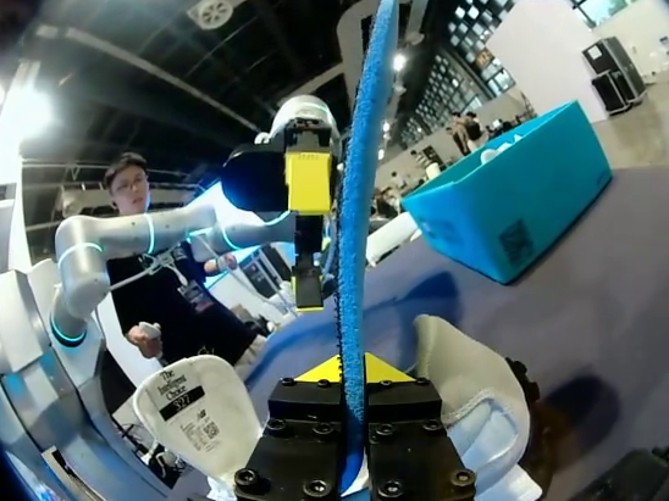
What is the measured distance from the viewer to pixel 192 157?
556.1 centimetres

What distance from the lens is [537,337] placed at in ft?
0.530

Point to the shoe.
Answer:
(468,393)

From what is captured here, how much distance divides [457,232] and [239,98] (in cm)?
628.6

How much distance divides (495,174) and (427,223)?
0.241m

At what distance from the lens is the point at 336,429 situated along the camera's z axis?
2.48 inches

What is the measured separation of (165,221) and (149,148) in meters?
5.795

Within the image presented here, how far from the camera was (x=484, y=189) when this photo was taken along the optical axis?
0.246 meters

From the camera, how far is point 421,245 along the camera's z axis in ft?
2.260

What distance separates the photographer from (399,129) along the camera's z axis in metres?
6.817

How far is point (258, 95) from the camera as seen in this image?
203.49 inches

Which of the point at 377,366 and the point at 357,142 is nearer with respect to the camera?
the point at 357,142

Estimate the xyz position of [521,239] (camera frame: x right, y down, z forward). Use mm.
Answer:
(223, -16, 249)

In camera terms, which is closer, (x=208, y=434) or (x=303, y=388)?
(x=303, y=388)

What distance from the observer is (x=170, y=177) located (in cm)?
560.1

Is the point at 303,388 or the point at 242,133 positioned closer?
the point at 303,388

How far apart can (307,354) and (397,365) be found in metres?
0.291

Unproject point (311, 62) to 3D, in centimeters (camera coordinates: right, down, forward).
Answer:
(-64.5, -450.9, 495.8)
